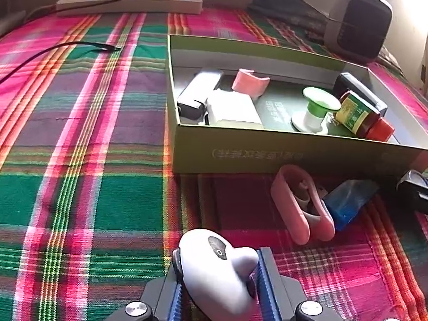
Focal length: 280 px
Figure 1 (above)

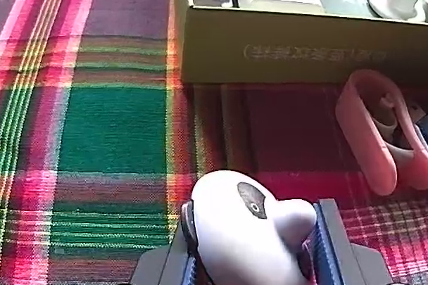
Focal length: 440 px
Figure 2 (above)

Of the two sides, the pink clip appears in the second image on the right.
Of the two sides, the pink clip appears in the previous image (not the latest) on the right.
